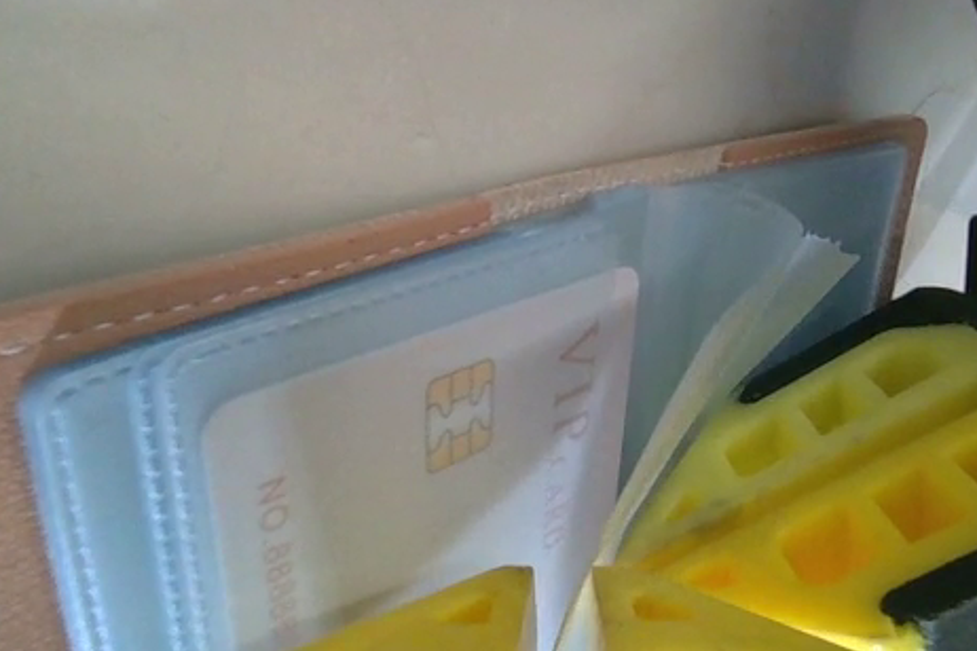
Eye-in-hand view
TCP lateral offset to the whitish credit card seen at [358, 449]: left 2.1 centimeters
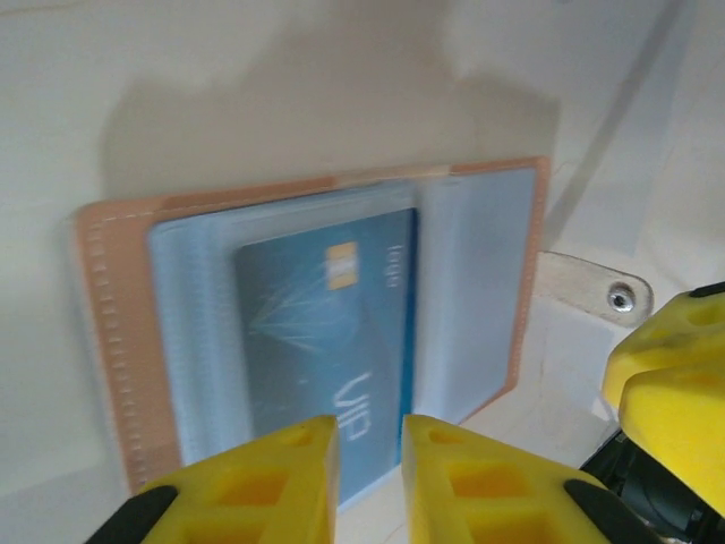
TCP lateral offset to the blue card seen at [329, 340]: left 1.0 centimeters
